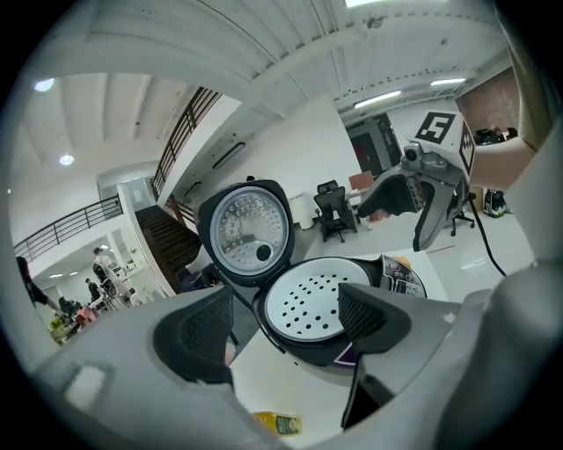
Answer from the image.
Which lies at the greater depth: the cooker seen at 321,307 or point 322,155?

Point 322,155.

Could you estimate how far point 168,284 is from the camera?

Approx. 5.3 ft.

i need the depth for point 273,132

Approx. 8.7 ft.

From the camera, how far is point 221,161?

Approx. 9.4 ft.

